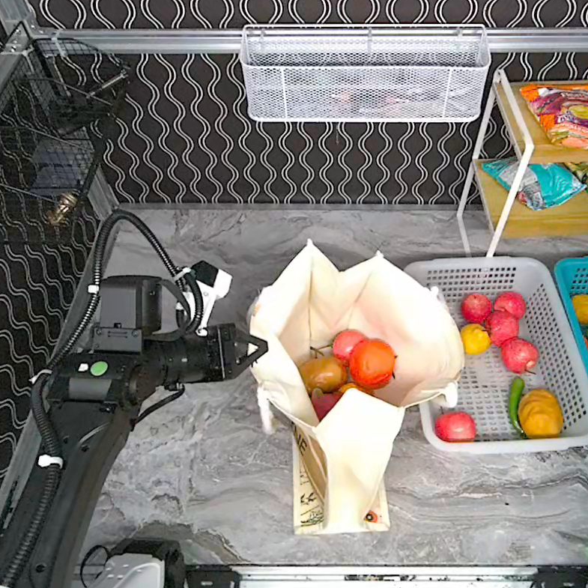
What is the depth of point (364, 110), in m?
0.922
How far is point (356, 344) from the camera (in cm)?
92.0
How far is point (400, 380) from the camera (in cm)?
88.9
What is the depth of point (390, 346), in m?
0.902
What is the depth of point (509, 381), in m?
0.959
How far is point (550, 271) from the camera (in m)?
0.992
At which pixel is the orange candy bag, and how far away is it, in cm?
(576, 116), 83.2 cm
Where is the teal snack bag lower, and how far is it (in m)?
(535, 186), 1.010 m
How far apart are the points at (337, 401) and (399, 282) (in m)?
0.217
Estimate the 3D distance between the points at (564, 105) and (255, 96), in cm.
48.2
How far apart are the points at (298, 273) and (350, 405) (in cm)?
21.2
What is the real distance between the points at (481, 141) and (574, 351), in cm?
42.2
